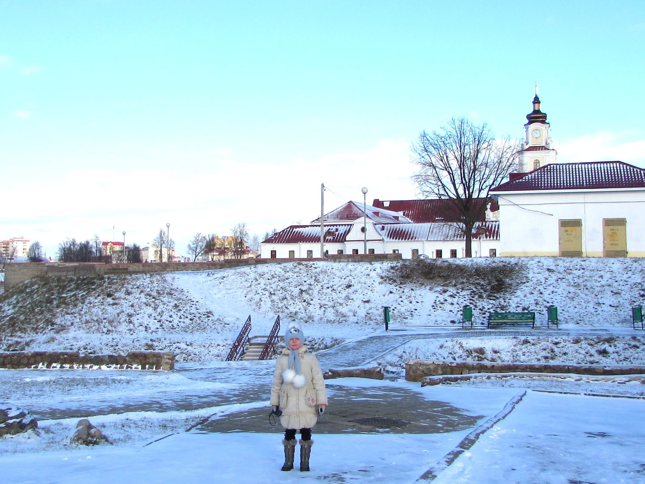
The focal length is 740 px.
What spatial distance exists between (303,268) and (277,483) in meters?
35.6

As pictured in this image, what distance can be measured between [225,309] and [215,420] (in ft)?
89.8

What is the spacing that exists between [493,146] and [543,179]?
26.3 feet

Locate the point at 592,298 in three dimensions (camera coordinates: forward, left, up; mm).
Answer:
(35162, -12439, -2628)

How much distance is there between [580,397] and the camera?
15.2m

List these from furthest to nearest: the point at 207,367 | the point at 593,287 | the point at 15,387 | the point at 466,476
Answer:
the point at 593,287
the point at 207,367
the point at 15,387
the point at 466,476

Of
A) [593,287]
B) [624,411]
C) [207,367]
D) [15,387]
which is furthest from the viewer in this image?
[593,287]

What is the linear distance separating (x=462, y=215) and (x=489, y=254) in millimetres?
13533

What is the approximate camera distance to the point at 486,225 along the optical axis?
244ft

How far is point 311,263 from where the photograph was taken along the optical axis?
43.8 metres

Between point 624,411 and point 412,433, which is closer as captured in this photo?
point 412,433

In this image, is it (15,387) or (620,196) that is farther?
(620,196)

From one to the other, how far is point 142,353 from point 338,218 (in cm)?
5846

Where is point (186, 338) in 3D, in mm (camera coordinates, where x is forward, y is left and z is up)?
(33800, 6305, -4451)

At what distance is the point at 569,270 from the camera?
3927 cm

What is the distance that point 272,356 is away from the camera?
86.1 ft

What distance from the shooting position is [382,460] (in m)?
8.47

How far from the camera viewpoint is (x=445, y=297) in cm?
3735

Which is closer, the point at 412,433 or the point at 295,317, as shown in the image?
the point at 412,433

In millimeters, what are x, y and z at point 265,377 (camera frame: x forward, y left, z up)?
(18614, 1447, -3432)

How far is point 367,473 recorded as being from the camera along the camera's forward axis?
7.77 m

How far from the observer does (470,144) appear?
179 ft

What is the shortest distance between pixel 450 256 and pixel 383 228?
7.11 meters
